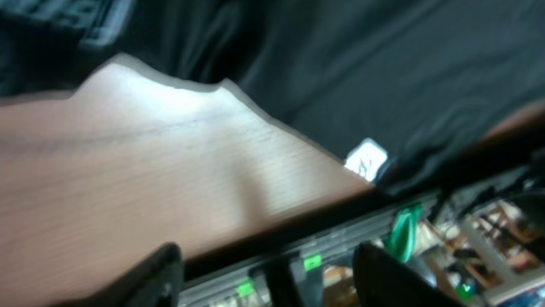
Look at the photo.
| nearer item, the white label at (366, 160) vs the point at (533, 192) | the white label at (366, 160) |
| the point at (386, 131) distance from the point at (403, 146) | 3.0 cm |
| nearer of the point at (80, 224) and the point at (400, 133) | the point at (80, 224) |
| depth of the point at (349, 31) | 12.9 cm |
